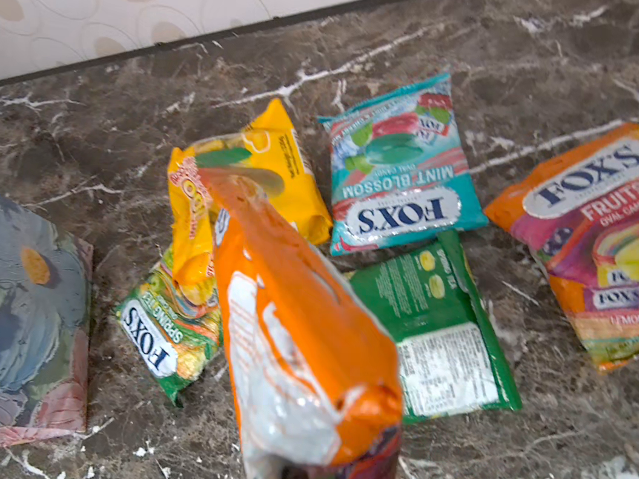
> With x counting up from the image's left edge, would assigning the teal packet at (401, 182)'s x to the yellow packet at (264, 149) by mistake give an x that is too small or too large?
Too large
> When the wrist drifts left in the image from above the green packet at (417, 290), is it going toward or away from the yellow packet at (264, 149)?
Toward
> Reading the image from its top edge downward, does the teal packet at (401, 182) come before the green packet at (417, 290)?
Yes
